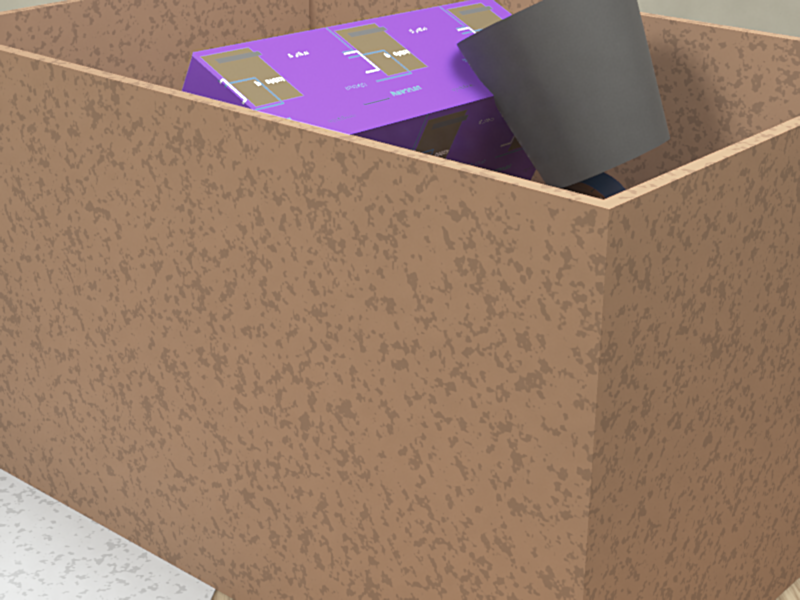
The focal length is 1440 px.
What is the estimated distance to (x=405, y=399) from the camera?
0.516 metres

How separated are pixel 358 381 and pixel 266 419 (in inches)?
2.35

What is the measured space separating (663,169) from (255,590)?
28.9 cm

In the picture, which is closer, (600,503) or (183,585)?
(600,503)

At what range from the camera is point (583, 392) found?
0.460 meters

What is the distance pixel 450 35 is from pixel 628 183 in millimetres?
128

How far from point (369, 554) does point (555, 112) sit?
0.208 metres

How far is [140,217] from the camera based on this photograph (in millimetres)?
589

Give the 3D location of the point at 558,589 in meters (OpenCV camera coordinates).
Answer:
(0.054, 0.099, 0.493)

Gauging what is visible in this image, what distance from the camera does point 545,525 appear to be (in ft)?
1.602

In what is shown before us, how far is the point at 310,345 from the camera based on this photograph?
1.777 ft

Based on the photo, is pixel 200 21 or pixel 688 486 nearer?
pixel 688 486

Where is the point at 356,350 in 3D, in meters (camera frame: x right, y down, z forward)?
(-0.016, 0.018, 0.525)

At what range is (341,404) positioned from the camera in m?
0.540

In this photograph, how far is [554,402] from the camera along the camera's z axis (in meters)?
0.469

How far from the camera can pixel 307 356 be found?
0.545 metres

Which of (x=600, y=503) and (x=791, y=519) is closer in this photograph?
(x=600, y=503)
